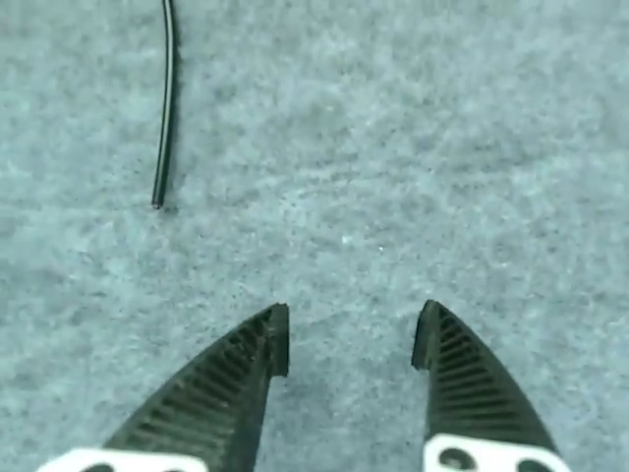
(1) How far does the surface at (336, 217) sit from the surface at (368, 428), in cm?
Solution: Approx. 6.2 cm.
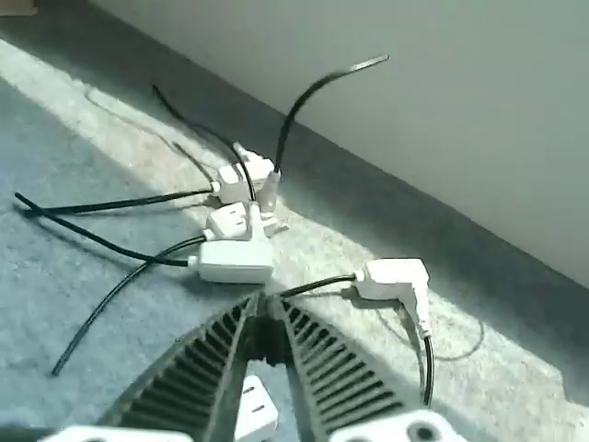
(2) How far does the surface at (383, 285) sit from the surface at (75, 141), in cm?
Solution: Approx. 29.1 cm.
